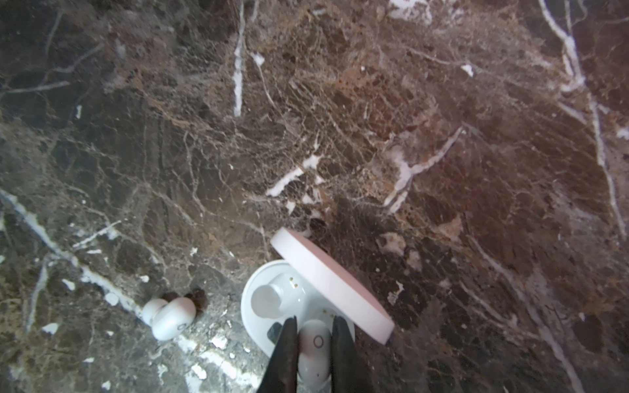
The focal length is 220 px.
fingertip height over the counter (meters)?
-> 0.030 metres.
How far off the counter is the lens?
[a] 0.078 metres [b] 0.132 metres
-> b
